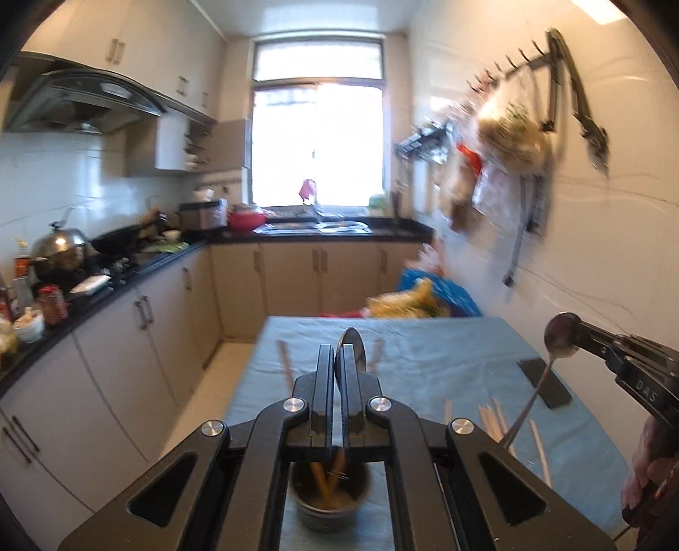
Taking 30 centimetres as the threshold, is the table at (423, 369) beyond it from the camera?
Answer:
yes
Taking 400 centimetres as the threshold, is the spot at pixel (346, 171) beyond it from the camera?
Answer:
no
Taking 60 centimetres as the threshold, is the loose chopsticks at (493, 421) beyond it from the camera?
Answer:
no
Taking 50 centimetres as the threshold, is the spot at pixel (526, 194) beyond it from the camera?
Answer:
yes
